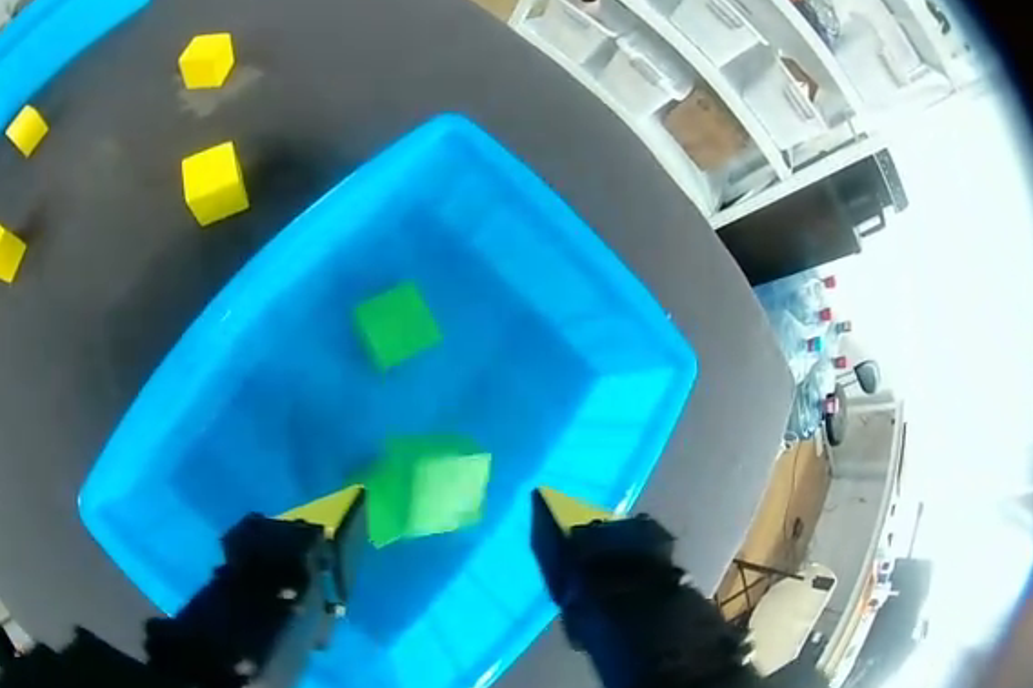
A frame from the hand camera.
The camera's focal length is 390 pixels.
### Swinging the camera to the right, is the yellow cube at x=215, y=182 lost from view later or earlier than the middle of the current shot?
Earlier.

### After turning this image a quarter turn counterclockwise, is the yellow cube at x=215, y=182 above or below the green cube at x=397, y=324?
Below.

